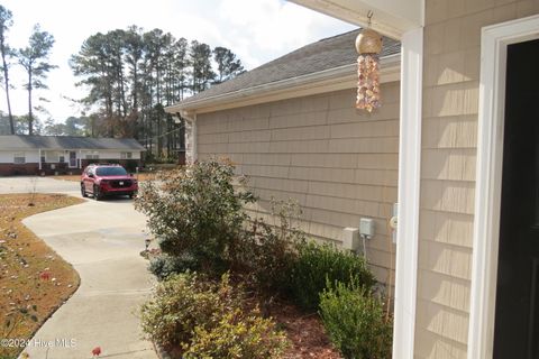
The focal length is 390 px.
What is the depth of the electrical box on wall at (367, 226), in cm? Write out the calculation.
Edge pixels: (367, 217), (367, 238)
Actual size ≈ 23.9 cm
Size in pixels = 238 - 217 = 21 px
Depth = focal length * actual size / size in pixels = 390 * 23.9 / 21 = 443.9 cm
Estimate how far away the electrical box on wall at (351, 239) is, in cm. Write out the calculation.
Edge pixels: (350, 227), (350, 250)
Actual size ≈ 28.2 cm
Size in pixels = 250 - 227 = 23 px
Depth = focal length * actual size / size in pixels = 390 * 28.2 / 23 = 478.2 cm
